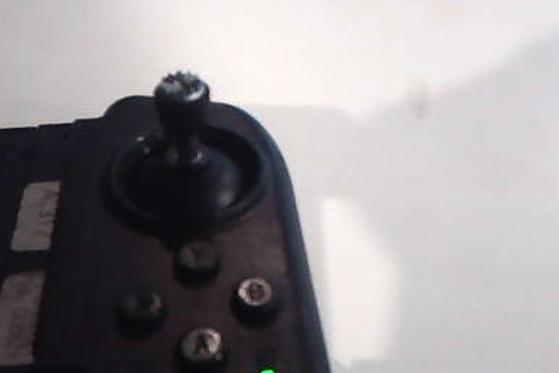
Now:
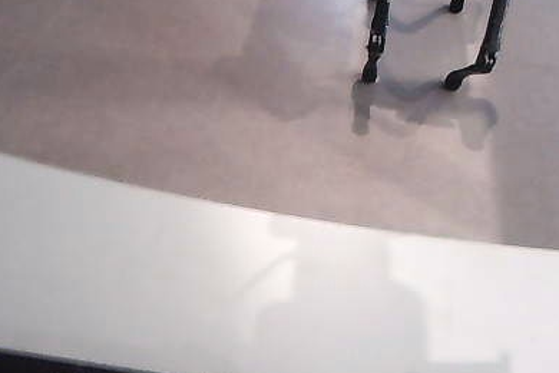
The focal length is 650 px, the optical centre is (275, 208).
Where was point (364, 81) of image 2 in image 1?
out of view
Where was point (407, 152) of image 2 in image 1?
out of view
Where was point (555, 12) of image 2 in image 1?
out of view
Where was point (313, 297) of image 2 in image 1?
[225, 7]
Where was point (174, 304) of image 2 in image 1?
out of view
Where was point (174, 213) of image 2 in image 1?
out of view
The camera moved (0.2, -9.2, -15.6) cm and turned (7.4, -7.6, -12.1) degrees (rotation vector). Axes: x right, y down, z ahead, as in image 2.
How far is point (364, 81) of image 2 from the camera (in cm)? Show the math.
Same point in image 1: out of view, so can't triangulate
Depth ≈ 174.9 cm
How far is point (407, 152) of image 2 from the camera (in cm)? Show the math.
Same point in image 1: out of view, so can't triangulate
Depth ≈ 156.1 cm
